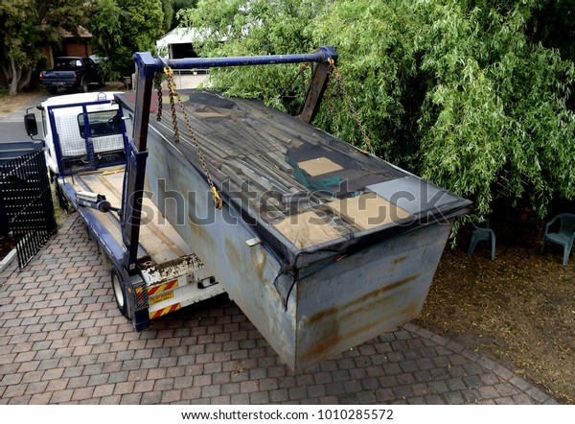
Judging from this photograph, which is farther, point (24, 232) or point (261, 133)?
point (24, 232)

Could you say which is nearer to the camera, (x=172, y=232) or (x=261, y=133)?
(x=261, y=133)

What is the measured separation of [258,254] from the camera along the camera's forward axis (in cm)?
347

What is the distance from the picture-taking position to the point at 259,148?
4602mm

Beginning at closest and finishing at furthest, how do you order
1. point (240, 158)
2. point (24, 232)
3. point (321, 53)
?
point (240, 158)
point (321, 53)
point (24, 232)

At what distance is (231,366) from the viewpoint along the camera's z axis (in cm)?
519

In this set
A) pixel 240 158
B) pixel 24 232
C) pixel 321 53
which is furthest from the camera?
pixel 24 232

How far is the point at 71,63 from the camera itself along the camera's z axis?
2055 centimetres

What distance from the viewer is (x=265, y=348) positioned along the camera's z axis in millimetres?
5488

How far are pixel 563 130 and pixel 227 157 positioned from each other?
4.17 meters

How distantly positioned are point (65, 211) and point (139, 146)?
226 inches

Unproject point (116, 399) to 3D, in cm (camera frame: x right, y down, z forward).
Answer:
(-179, 196, 471)

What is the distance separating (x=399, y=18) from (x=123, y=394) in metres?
5.52

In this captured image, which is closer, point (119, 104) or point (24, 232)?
point (119, 104)

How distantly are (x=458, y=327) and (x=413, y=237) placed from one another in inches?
115

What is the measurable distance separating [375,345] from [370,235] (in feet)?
9.10

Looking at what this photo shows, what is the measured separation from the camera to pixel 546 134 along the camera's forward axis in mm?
5527

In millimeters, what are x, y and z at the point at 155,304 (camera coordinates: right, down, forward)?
(-1580, 1109, 5406)

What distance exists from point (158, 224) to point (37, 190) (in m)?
3.04

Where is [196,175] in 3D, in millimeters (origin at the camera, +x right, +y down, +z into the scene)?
(-821, -334, 4086)

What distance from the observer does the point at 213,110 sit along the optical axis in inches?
215

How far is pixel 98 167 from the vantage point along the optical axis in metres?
7.77

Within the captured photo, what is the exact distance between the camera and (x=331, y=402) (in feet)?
15.6
